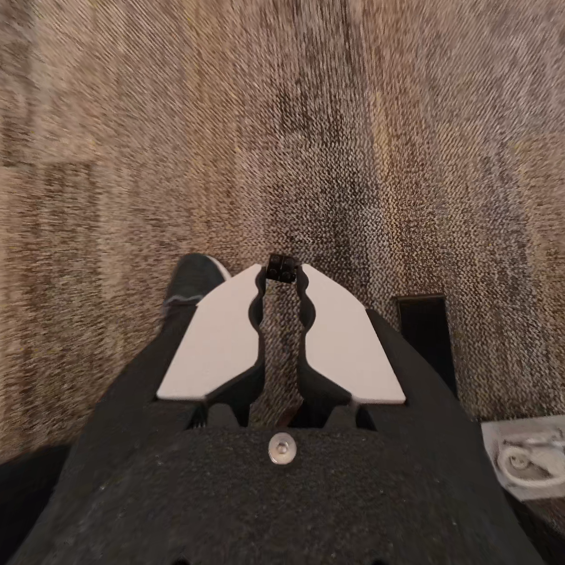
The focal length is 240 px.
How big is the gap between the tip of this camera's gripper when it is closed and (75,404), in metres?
0.468

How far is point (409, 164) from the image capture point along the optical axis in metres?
0.435

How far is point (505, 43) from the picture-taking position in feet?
1.504

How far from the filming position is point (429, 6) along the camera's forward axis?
463mm

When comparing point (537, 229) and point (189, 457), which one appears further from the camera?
point (537, 229)

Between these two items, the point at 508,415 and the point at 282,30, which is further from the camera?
the point at 282,30

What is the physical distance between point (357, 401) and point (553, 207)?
2.047 feet

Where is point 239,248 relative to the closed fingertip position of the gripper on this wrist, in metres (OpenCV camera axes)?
(-0.076, -0.051, 0.273)

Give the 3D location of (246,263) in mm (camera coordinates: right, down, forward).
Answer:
(-63, -34, 415)

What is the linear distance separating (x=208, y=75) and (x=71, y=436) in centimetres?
67.3

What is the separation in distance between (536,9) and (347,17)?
1.227 ft

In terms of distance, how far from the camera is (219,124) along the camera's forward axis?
1.431 ft

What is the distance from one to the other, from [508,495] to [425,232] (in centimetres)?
36.8

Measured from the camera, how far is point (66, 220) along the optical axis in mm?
416

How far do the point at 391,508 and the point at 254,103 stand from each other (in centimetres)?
55.0

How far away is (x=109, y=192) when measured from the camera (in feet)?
1.385

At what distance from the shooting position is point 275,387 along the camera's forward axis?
15.63 inches

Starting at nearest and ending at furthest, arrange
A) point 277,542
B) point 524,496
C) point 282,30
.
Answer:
point 277,542
point 524,496
point 282,30

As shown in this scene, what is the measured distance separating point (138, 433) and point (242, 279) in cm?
6.9

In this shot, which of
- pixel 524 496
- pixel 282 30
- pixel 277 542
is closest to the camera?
pixel 277 542

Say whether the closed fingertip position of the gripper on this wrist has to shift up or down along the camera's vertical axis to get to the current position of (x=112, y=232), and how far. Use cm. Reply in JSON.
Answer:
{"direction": "up", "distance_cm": 8.0}

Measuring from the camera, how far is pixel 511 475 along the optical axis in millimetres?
377

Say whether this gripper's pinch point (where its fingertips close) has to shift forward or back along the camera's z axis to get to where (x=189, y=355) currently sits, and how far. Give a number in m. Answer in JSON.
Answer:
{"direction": "back", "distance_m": 0.070}

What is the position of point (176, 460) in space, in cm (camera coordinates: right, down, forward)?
(-2.1, 3.6, 4.8)

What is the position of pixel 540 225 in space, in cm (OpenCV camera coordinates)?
(46.7, -10.3, 42.8)

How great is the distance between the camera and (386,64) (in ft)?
1.481

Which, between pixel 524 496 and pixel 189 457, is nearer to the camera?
pixel 189 457
